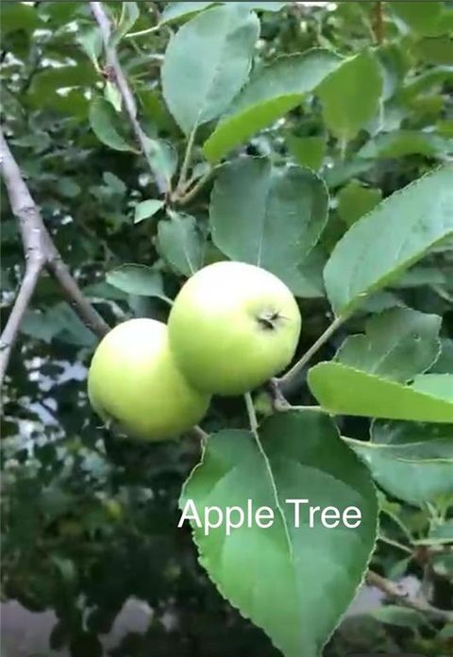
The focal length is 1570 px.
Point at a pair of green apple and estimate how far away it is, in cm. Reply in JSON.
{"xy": [195, 350], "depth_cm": 58.2}
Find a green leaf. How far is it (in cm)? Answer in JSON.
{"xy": [268, 215], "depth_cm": 65.8}
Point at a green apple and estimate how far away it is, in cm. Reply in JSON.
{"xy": [233, 328], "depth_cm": 57.9}
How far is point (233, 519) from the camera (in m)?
0.577
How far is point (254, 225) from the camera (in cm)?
65.2
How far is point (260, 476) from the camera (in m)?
0.606
